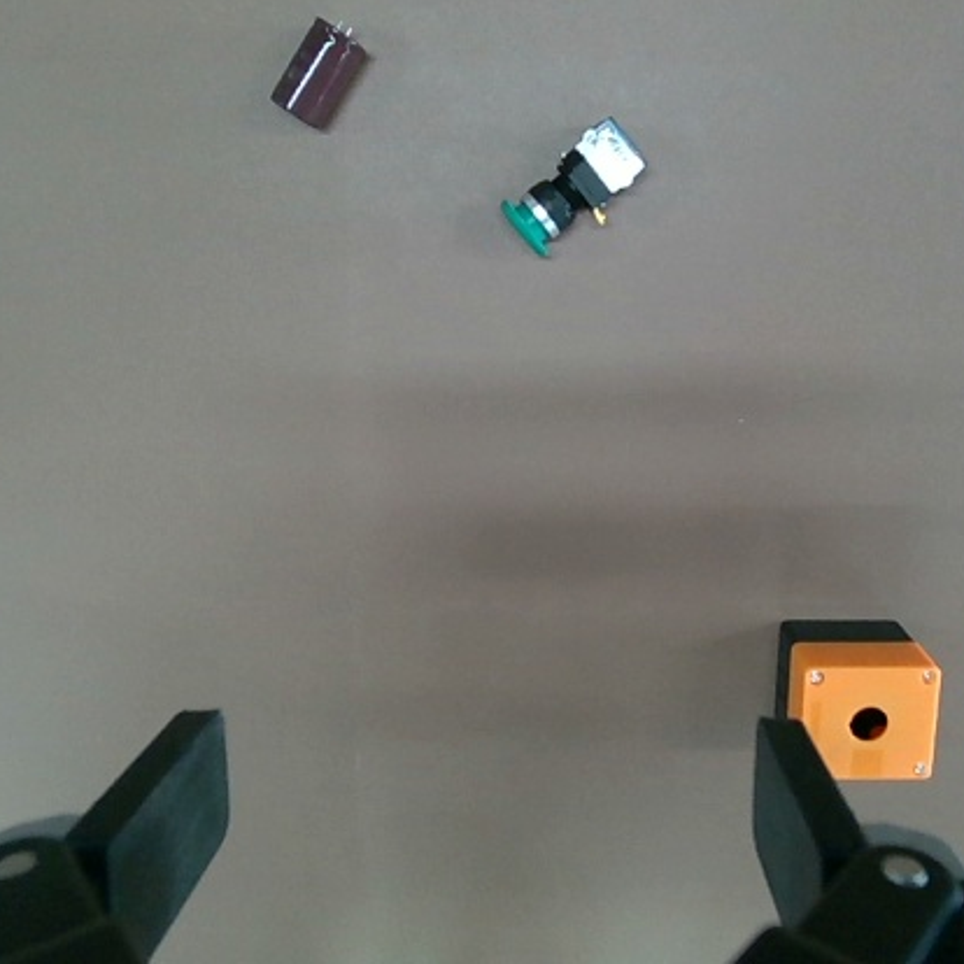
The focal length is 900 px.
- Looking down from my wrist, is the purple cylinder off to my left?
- yes
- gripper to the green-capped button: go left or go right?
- Looks like right.
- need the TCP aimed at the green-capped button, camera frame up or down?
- Camera frame says up.
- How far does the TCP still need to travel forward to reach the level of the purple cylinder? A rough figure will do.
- The purple cylinder: 14 inches.
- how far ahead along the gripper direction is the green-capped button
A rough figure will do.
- 14 inches ahead.
